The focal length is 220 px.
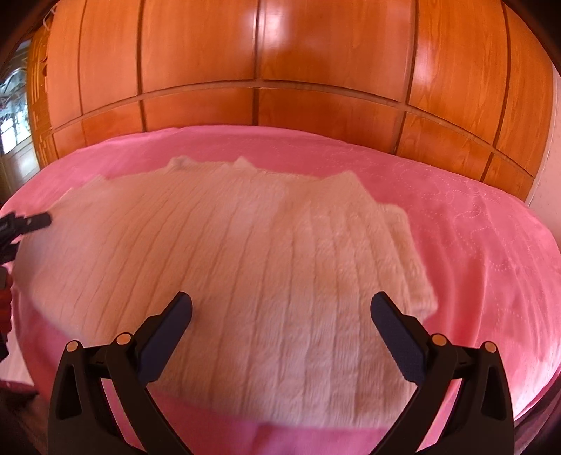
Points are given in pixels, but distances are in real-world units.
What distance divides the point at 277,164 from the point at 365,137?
1.086ft

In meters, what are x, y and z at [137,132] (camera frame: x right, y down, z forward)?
(-0.476, -0.343, 0.555)

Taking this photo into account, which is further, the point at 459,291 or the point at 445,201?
the point at 445,201

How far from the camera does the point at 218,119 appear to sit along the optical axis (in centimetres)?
54.0

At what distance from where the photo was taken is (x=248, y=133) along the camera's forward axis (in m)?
0.506

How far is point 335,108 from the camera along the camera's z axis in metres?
0.498

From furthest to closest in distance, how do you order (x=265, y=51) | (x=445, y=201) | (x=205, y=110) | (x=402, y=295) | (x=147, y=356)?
(x=205, y=110) → (x=265, y=51) → (x=445, y=201) → (x=402, y=295) → (x=147, y=356)

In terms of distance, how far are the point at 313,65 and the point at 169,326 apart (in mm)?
606

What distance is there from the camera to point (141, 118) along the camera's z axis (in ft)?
1.731

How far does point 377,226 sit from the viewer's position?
0.205 m

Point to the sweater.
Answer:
(224, 245)

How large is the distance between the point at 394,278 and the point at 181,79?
26.70 inches

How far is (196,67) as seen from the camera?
17.19 inches

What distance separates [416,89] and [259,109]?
1.511ft

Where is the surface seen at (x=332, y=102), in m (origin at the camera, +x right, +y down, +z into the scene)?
(0.143, -0.352, 0.489)

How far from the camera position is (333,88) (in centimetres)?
46.6

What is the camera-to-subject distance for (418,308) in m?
0.146

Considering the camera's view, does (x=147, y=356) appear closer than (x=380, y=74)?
Yes

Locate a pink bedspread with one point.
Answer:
(473,245)
